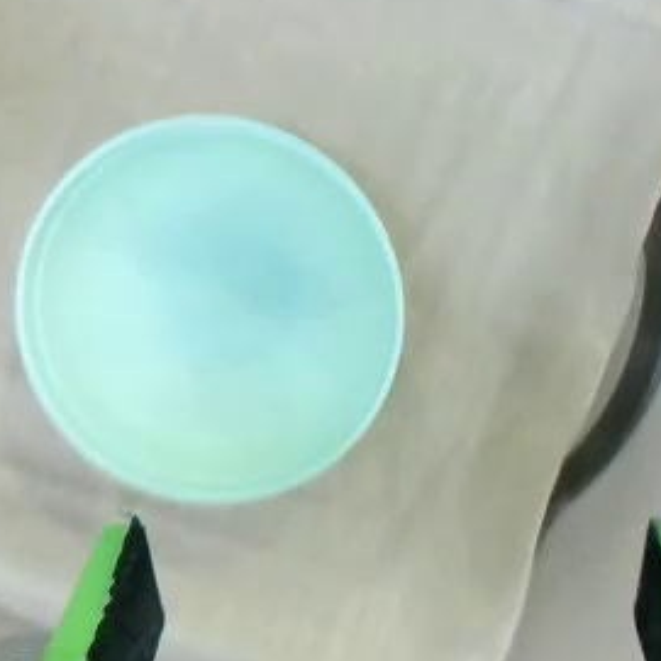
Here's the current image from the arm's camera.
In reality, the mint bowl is 114 millimetres wide.
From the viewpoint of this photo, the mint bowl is 270 millimetres away.
